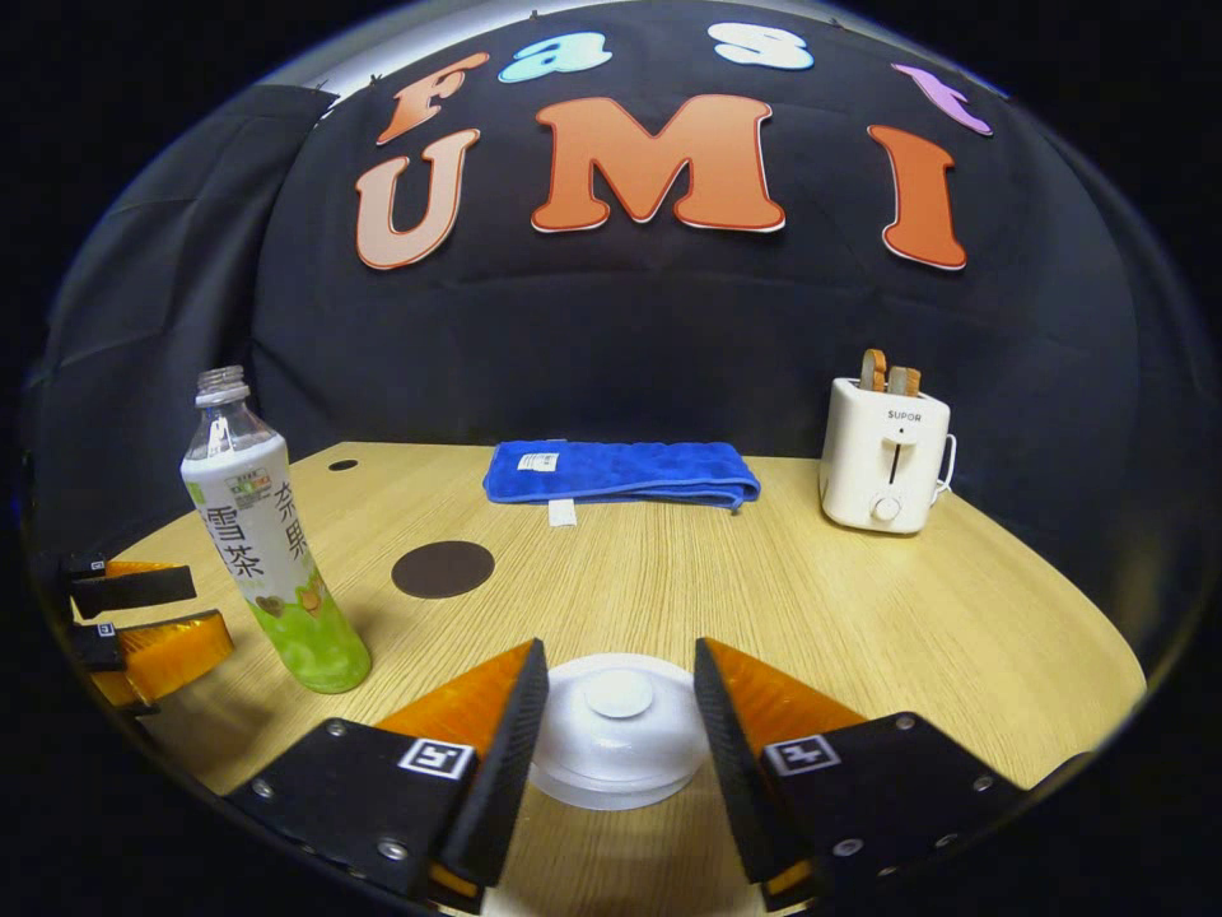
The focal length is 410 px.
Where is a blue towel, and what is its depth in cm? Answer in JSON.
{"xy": [545, 469], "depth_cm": 52.8}
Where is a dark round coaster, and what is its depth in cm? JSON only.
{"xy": [443, 568], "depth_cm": 32.6}
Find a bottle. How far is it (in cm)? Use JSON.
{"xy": [280, 571], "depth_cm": 13.0}
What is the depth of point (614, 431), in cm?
65.0
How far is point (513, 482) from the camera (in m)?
0.502
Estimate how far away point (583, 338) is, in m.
0.585
